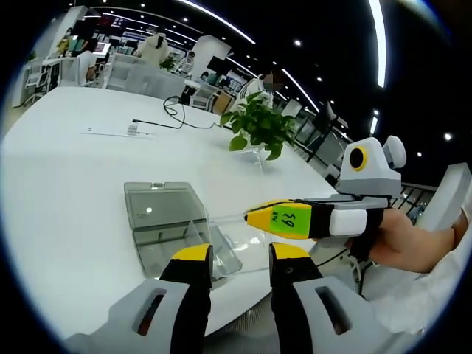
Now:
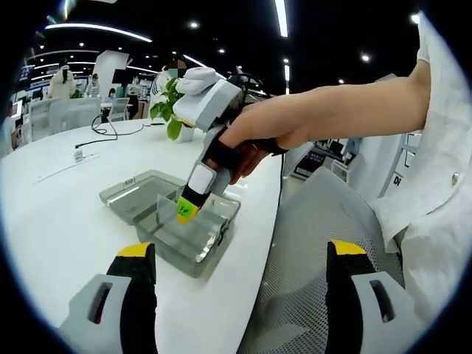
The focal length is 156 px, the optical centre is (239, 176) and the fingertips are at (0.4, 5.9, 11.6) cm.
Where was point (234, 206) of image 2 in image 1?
[238, 265]
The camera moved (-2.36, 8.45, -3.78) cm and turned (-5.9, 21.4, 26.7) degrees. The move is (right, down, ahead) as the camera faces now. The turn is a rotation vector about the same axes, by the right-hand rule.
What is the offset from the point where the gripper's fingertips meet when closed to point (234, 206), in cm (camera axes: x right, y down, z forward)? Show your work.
In image 1: (238, 265)
Lens distortion: too large to triangulate
Depth by eye ~ 29.1 cm
Right of the camera = (x - centre x) * depth / focal length = (234 - 239) * 29.1 / 156 = -0.9 cm
Down from the camera = (y - centre y) * depth / focal length = (206 - 176) * 29.1 / 156 = 5.6 cm
From the fingertips = (right, down, depth) - fingertips = (-0.9, 5.6, 29.1) - (0.4, 5.9, 11.6) = (-1.3, -0.3, 17.5) cm
Is that point where the fingertips would close? no
